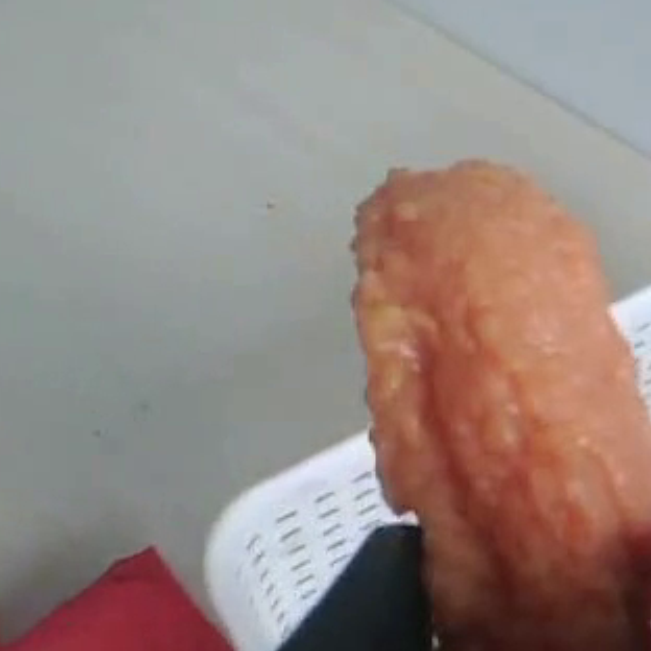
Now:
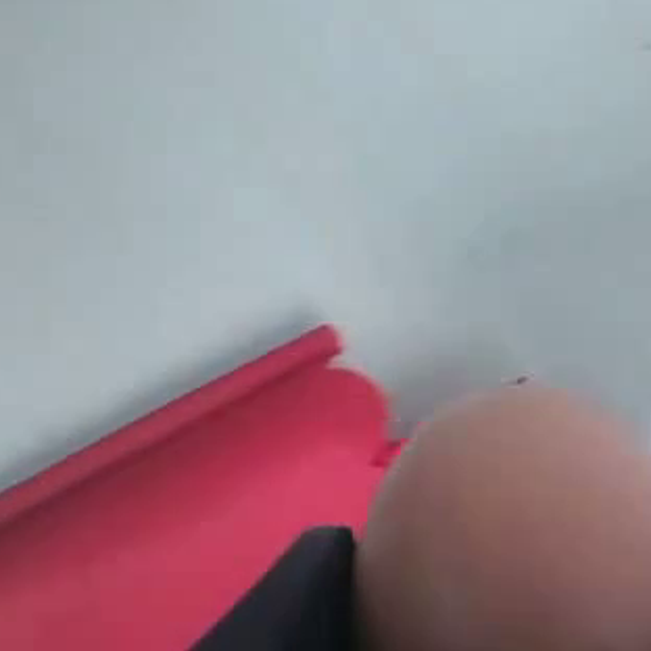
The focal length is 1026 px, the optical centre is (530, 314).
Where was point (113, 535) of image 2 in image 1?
out of view
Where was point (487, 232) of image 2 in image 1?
[113, 406]
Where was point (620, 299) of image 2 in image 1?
[259, 445]
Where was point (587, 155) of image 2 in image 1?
[218, 311]
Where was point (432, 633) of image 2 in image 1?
out of view
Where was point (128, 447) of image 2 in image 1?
out of view
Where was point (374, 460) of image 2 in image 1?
out of view
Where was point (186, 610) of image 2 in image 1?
out of view
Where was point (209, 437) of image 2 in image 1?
out of view
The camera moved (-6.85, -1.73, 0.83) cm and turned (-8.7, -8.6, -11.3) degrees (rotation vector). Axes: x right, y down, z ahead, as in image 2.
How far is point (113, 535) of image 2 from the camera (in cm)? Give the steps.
In image 1: out of view, so can't triangulate
Depth by eye ≈ 28.1 cm
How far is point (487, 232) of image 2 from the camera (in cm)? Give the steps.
In image 1: (113, 406)
Lens distortion: small
Corrected for the turn = (113, 406) rotated by (8.7, 8.6, 11.3) degrees = (287, 185)
Disparity in x = 287 − 487 = -200 px
Pixels from centre = 287 − 530 = -243 px
Depth = (focal length × move right − pixels from centre × move ahead) / disparity = (1026 × (-6.85) − (-243) × 0.83) / (-200) = (-7028.1 − (-201.69)) / (-200) = -6826.41 / (-200) = 34.1 cm
